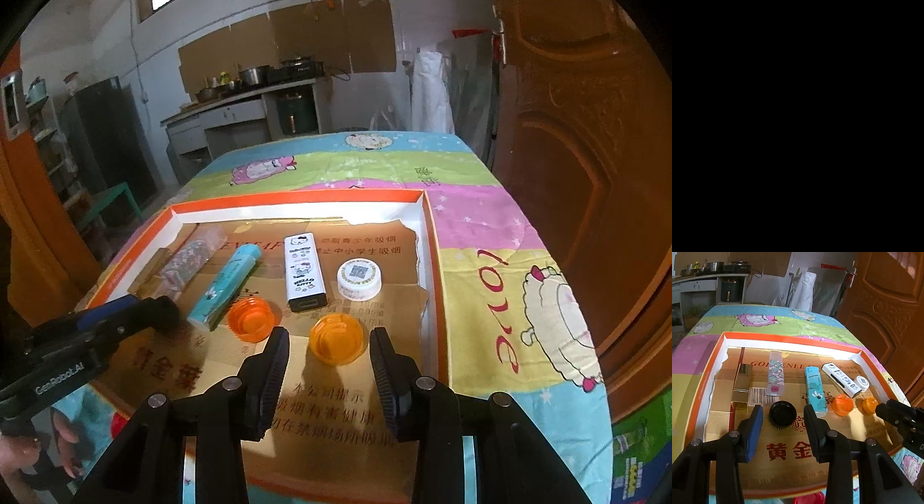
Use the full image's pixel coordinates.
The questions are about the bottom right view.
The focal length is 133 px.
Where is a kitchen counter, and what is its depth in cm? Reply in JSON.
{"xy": [704, 281], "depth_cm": 98.6}
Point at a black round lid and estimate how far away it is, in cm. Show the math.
Position in the image: (783, 413)
Opposite edges: (769, 419), (795, 408)
Apparent span = √((795 - 769)² + (419 - 408)²) = 28 px
Real span ≈ 3.1 cm
Distance from the camera = focal length × real span / apparent span = 133 × 3.1 / 28 = 14.7 cm
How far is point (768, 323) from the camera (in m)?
0.343
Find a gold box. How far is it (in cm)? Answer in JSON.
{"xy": [742, 384], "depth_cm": 14.7}
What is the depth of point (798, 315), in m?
0.452
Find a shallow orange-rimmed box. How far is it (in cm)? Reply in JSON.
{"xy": [786, 339], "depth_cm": 23.6}
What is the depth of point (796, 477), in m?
0.102
